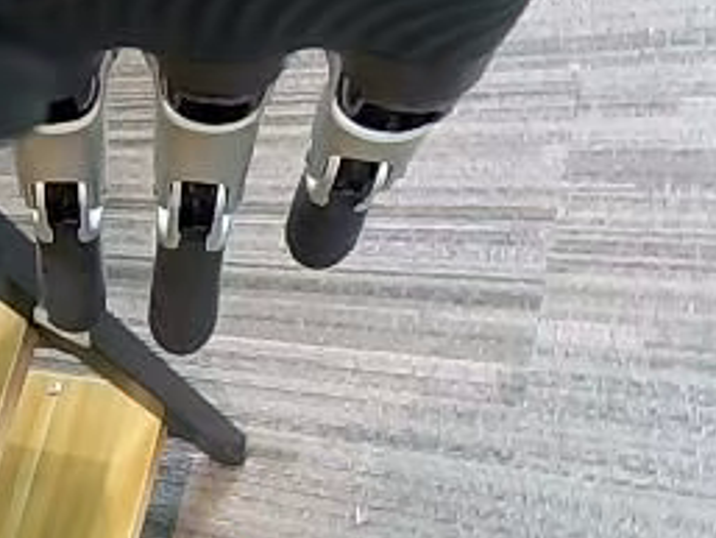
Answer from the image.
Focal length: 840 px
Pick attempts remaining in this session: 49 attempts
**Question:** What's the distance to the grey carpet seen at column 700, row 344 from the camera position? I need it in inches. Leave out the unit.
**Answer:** 23.9

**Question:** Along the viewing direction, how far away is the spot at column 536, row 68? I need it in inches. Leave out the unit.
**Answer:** 28.1

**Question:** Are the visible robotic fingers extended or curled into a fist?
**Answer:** Extended

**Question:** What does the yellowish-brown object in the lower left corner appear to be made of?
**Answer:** It appears to be made of wood.

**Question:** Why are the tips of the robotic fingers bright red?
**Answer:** The tips of the robotic fingers are not bright red; they are black or dark grey.

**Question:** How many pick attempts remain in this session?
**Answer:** 49 attempts

